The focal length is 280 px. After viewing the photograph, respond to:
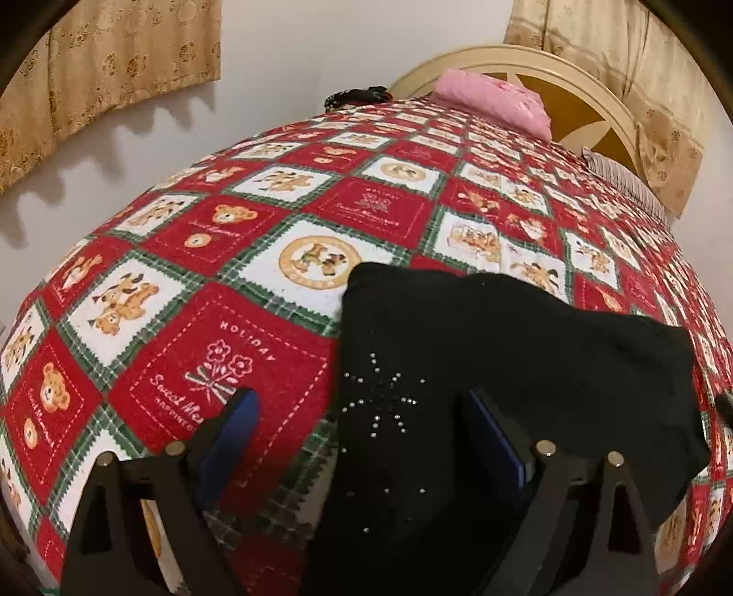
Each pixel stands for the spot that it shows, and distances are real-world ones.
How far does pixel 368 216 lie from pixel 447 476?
7.67 inches

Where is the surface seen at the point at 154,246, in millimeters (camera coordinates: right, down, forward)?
(-159, -52, 172)

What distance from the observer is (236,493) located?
87 millimetres

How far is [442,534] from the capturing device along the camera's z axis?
0.071m

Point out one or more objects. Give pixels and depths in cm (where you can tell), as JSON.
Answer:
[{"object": "striped pillow", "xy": [628, 179]}, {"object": "pants", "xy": [527, 355], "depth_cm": 11.2}, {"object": "bed", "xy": [275, 229], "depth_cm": 19.3}, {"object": "pink pillow", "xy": [495, 101], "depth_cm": 83.5}, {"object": "cream headboard", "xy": [573, 83]}]

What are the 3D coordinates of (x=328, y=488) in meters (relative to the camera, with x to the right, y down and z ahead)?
(-0.012, 0.069, 0.094)

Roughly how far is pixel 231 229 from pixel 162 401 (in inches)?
5.31

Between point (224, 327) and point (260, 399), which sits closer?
point (260, 399)

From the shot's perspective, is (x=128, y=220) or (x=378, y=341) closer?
(x=378, y=341)

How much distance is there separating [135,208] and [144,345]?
0.732 feet

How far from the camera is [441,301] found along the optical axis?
0.429ft

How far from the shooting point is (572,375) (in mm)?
102

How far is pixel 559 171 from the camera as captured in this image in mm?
528

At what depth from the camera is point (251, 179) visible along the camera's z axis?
0.256 m

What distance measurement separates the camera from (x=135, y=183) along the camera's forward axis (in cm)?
73.8

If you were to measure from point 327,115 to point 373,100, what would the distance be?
0.846m

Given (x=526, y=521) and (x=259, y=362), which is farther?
(x=259, y=362)

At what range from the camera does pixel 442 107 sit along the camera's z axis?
3.019 ft
